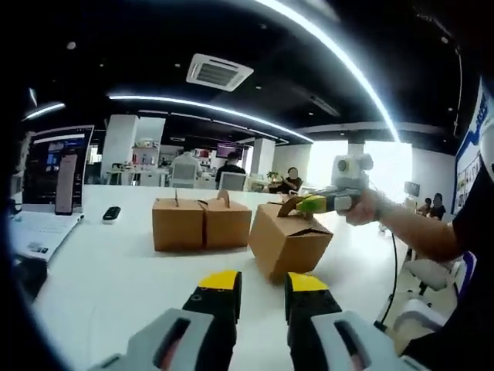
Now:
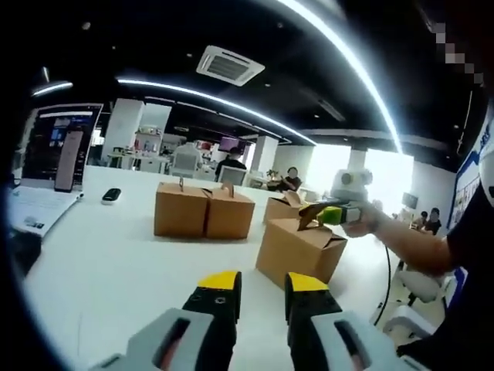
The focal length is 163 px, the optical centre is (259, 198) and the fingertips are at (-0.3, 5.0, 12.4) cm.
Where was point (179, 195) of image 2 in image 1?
[175, 210]
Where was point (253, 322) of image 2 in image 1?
[253, 322]
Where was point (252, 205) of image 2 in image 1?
[248, 213]
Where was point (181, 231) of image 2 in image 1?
[181, 244]
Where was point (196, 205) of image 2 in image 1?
[192, 218]
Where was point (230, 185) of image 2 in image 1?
[225, 195]
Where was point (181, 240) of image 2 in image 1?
[182, 254]
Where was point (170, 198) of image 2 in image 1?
[166, 214]
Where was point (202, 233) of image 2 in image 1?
[202, 245]
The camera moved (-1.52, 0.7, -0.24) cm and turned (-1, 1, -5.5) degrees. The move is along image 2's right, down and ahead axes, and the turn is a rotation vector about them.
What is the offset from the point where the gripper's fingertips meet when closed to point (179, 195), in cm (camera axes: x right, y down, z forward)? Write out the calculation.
Same point in image 1: (175, 210)
Lens distortion: small
Corrected for the turn = (175, 210) rotated by (1, -1, 5.5) degrees = (171, 199)
Disparity in x = 171 − 179 = -8 px, too small to triangulate
Depth ≈ 25.4 cm
Right of the camera ≈ -13.6 cm
Down from the camera ≈ -0.6 cm
Offset = (right, down, depth) − fingertips = (-13.6, -0.6, 25.4) − (-0.3, 5.0, 12.4) = (-13.3, -5.6, 13.0) cm
Between the fingers? no
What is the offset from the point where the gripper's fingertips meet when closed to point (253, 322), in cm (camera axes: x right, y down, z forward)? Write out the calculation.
Same point in image 1: (253, 322)
Lens distortion: too large to triangulate
Depth ≈ 13.5 cm
Right of the camera ≈ -0.6 cm
Down from the camera ≈ 13.0 cm
Offset = (right, down, depth) − fingertips = (-0.6, 13.0, 13.5) − (-0.3, 5.0, 12.4) = (-0.3, 8.0, 1.1) cm
Between the fingers? no
